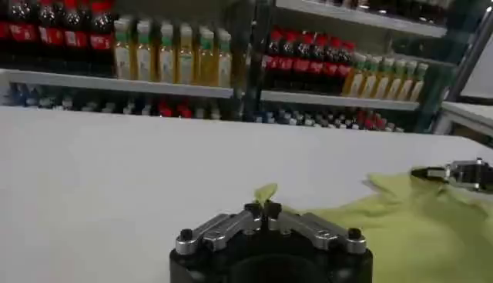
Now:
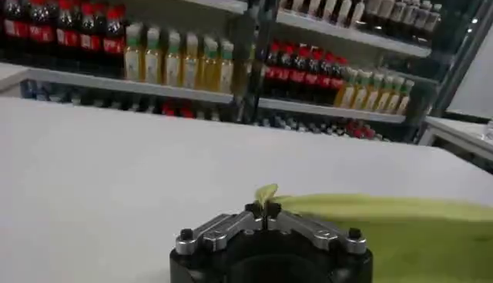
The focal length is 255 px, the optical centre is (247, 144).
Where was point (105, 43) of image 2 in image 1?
[92, 39]
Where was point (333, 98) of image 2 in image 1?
[341, 87]
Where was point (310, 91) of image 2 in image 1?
[315, 81]
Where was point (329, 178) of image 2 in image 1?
[344, 181]
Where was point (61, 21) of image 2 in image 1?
[42, 17]
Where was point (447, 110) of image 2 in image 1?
[462, 93]
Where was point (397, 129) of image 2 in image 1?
[410, 116]
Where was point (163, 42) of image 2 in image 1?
[155, 35]
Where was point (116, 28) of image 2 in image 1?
[103, 23]
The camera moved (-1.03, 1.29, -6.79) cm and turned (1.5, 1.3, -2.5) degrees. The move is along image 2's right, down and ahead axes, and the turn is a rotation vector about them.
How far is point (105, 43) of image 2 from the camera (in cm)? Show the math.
Same point in image 1: (92, 39)
Lens distortion: small
Corrected for the turn = (92, 39) rotated by (-1.5, -1.3, 2.5) degrees = (90, 39)
Parallax in x = 90 - 105 = -15 px
Pixels from centre = 90 - 247 = -157 px
Depth = (focal length · move right - pixels from centre · move ahead) / parallax = (255 · (-1.03) - (-157) · (-6.79)) / (-15) = (-262.65 - 1066.03) / (-15) = -1328.68 / (-15) = 88.6 cm
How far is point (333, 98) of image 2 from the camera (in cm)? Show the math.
Same point in image 1: (341, 87)
Lens distortion: small
Corrected for the turn = (341, 87) rotated by (-1.5, -1.3, 2.5) degrees = (336, 98)
Parallax in x = 336 - 333 = 3 px, too small to triangulate
Depth ≈ 127.1 cm
